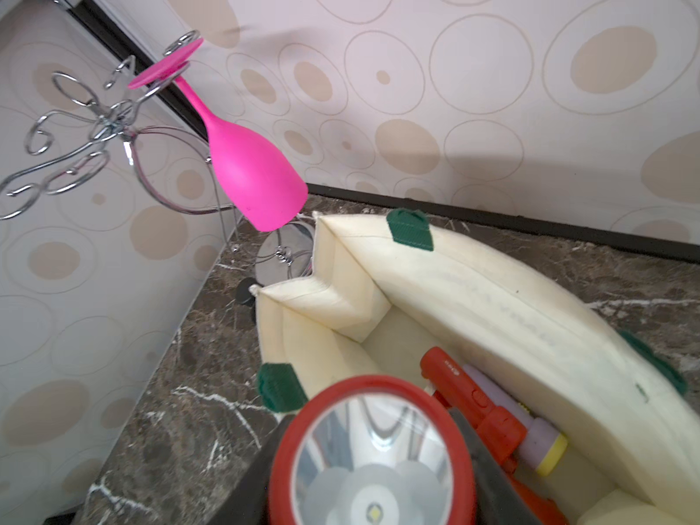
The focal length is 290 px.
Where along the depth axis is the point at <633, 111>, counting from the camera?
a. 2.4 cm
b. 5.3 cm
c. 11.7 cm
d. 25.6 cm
d. 25.6 cm

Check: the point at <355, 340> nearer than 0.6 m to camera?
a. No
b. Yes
b. Yes

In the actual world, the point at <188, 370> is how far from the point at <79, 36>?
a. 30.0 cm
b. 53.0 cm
b. 53.0 cm

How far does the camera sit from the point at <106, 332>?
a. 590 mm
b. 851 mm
a. 590 mm

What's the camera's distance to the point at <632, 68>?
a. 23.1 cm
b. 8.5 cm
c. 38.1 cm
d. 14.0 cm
a. 23.1 cm

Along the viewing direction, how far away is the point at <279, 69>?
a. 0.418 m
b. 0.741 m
a. 0.418 m

